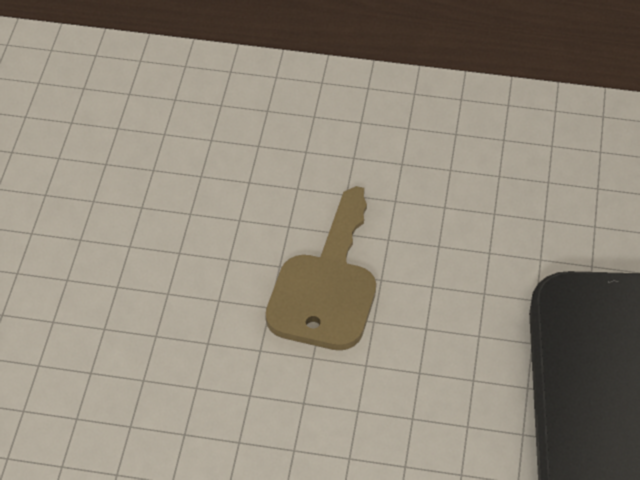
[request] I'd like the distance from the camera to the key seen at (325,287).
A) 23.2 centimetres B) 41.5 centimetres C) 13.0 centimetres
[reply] B)
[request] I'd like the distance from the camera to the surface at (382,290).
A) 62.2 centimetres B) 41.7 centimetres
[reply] B)
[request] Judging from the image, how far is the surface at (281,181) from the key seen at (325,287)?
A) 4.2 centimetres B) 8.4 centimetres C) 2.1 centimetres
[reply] A)
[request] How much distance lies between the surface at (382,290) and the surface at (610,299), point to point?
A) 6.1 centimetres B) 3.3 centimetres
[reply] A)
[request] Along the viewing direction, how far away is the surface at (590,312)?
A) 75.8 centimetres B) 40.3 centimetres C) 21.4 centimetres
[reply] B)
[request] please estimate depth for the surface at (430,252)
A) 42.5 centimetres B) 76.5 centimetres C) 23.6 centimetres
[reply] A)
